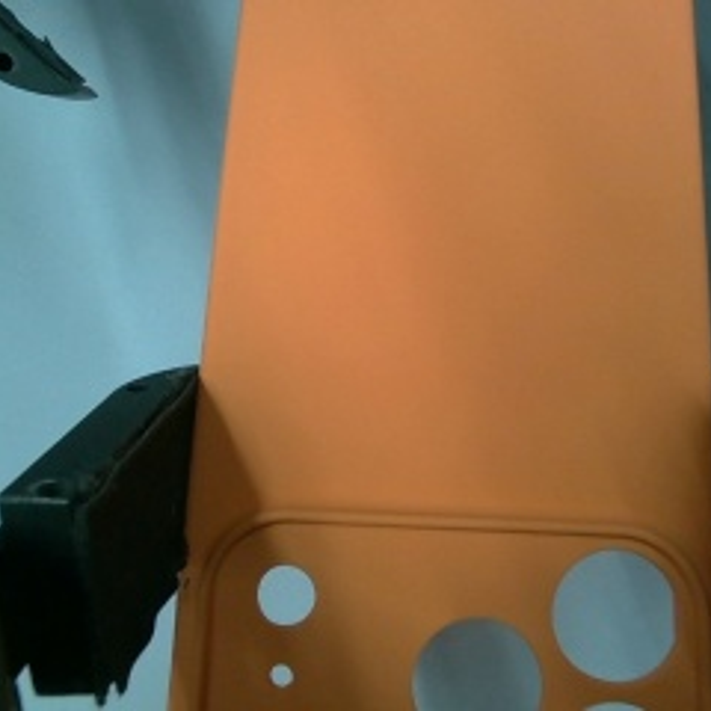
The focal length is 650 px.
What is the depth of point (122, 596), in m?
0.065
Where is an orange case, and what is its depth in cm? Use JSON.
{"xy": [457, 407], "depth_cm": 8.1}
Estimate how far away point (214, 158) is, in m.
0.191
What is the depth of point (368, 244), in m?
0.086
